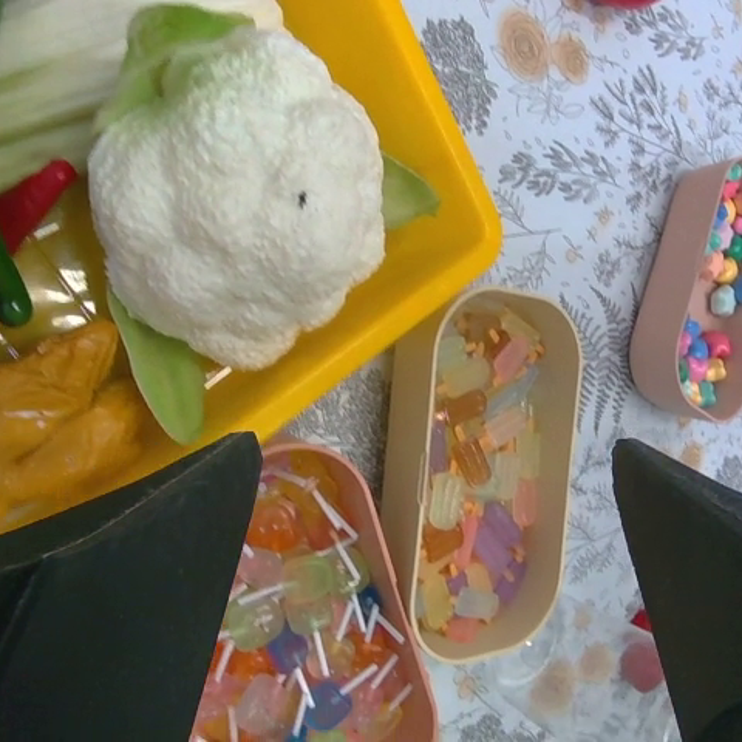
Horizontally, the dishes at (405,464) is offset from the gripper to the left.
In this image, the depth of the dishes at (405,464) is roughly twenty-nine centimetres.
